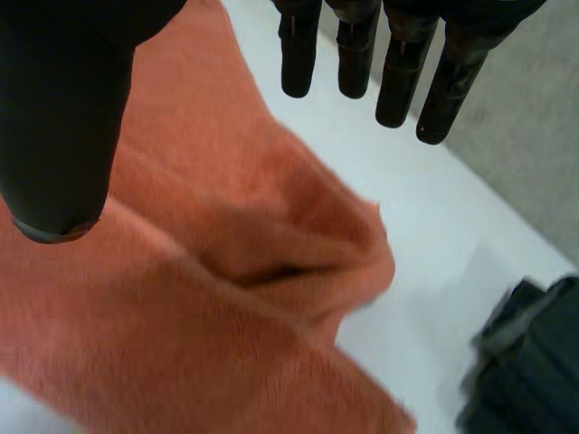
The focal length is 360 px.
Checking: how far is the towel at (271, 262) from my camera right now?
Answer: 10.1 in
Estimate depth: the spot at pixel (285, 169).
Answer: 12.6 in
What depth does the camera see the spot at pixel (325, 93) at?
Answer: 20.1 in
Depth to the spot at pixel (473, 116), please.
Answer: 23.0 in
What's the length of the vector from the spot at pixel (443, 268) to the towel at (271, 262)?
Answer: 8.1 in
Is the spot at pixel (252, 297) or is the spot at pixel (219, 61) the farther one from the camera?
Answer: the spot at pixel (219, 61)
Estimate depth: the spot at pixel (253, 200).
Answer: 11.6 in
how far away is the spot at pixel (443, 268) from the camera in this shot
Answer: 14.4 in
